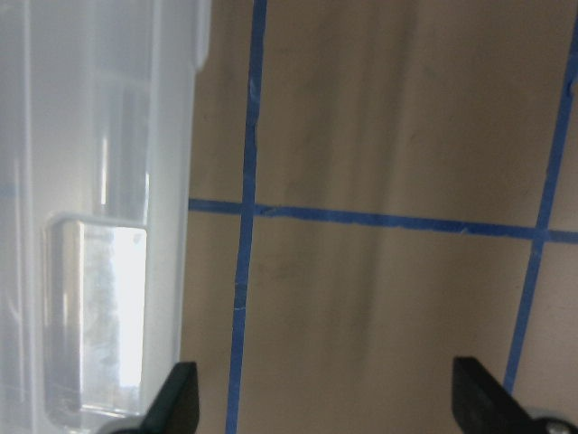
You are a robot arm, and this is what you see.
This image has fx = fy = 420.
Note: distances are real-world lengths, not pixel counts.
Going straight from the spot at pixel (487, 419) to the spot at pixel (551, 231) covers 10.8 inches.
Measured from the camera, the spot at pixel (487, 419) is 4.7 inches away.
The range from the camera to the spot at pixel (207, 329) is 14.0 inches.
Straight-line distance, the spot at pixel (231, 408) to the spot at pixel (473, 126): 12.3 inches.
Going straight from the spot at pixel (207, 329) to the spot at pixel (454, 122) covers 10.4 inches.
The spot at pixel (551, 231) appears at a camera distance of 13.4 inches.
The camera is separated from the spot at pixel (375, 150) by 12.9 inches.
